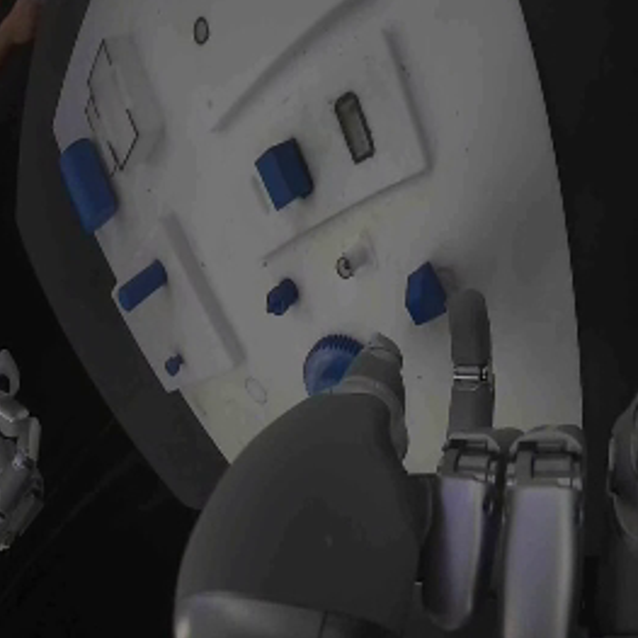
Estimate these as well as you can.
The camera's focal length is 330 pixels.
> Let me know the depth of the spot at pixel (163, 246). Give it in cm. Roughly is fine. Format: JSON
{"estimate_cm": 24}
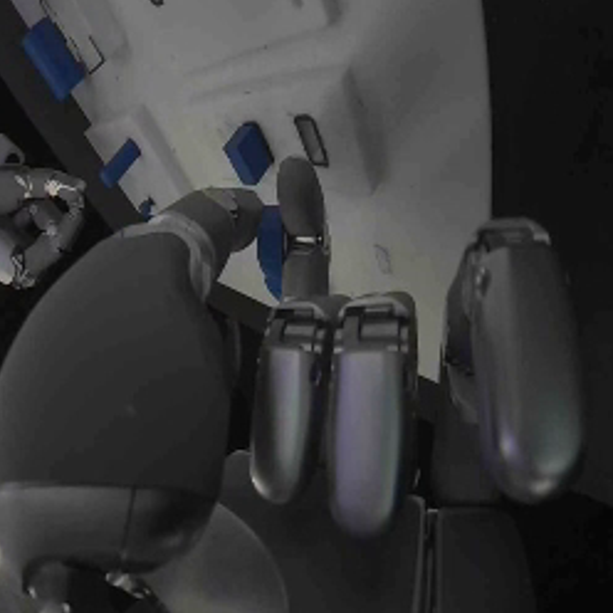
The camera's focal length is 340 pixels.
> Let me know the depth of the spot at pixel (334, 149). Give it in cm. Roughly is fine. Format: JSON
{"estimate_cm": 14}
